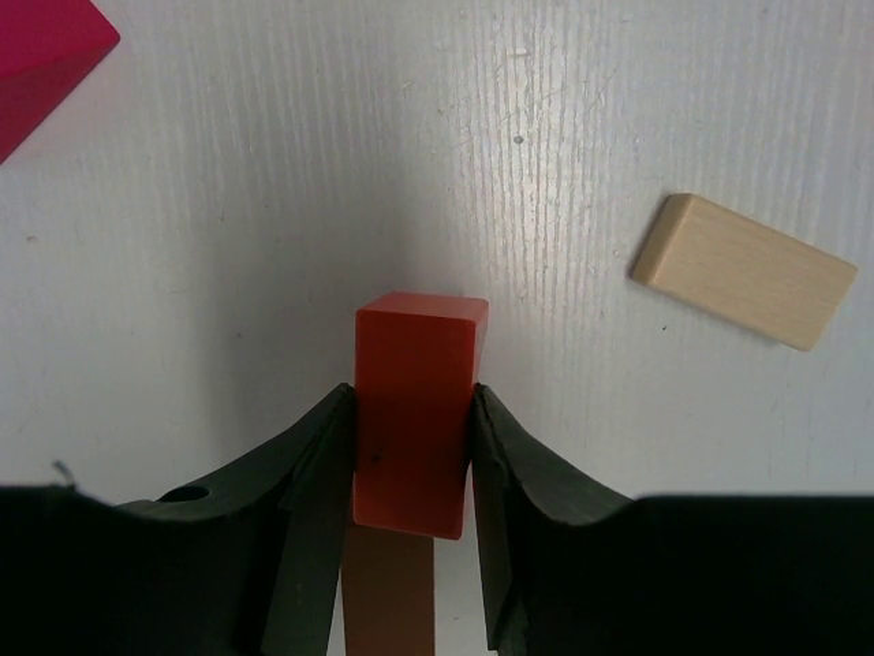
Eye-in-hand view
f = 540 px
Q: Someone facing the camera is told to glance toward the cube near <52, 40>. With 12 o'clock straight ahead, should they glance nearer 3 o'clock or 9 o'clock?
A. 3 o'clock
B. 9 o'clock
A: A
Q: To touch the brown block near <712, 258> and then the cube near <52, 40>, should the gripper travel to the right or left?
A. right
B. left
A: B
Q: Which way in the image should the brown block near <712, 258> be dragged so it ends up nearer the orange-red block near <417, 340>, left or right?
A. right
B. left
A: B
